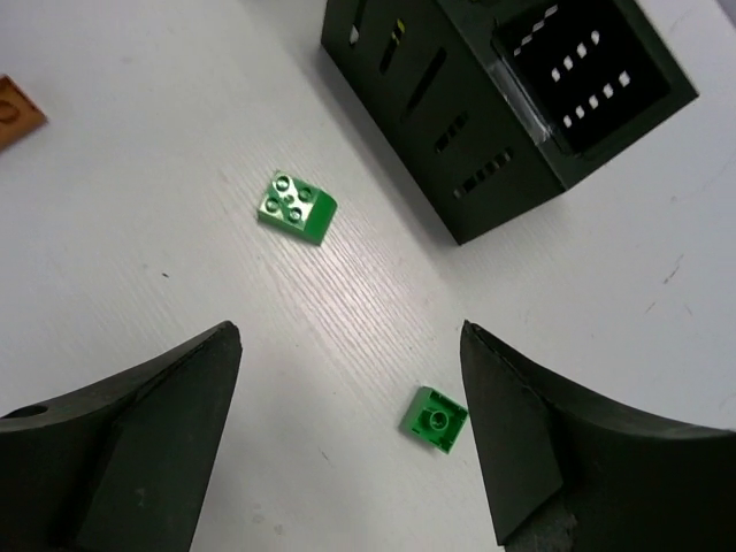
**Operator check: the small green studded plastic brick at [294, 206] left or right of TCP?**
Left.

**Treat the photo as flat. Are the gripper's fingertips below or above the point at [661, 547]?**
Above.

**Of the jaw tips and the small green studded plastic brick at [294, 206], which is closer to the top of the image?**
The small green studded plastic brick at [294, 206].

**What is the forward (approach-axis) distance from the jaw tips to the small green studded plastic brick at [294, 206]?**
About 0.147 m.

